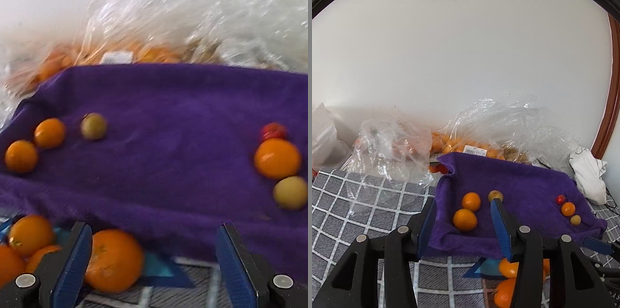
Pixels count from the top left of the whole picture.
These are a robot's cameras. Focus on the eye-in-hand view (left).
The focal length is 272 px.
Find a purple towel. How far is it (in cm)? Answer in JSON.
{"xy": [170, 105], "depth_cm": 30.0}
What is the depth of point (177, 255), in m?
0.176
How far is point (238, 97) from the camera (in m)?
0.290
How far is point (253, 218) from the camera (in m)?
0.181
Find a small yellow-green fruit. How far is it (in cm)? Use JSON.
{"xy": [93, 124], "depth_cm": 26.1}
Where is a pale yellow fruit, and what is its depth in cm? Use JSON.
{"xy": [291, 193], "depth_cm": 17.4}
